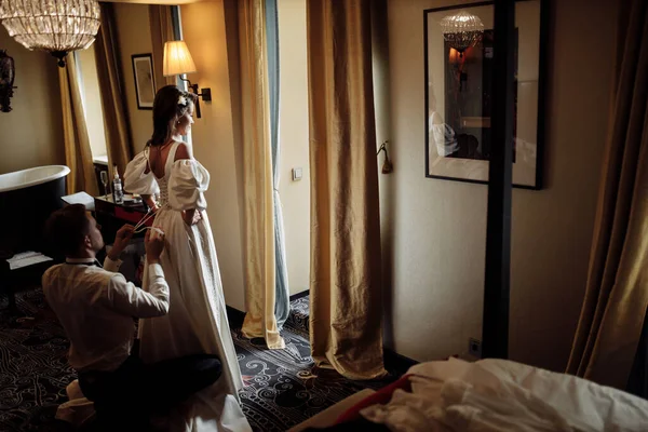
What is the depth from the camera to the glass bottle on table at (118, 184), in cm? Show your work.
Edges: (115, 165), (119, 203)
Actual size across the line of sight ~ 31.2 cm
Size in the image = sqrt((119 - 115)**2 + (203 - 165)**2) = 38 px
Focal length ~ 590 px
Depth = focal length * actual size / size in the image = 590 * 31.2 / 38 = 484.4 cm
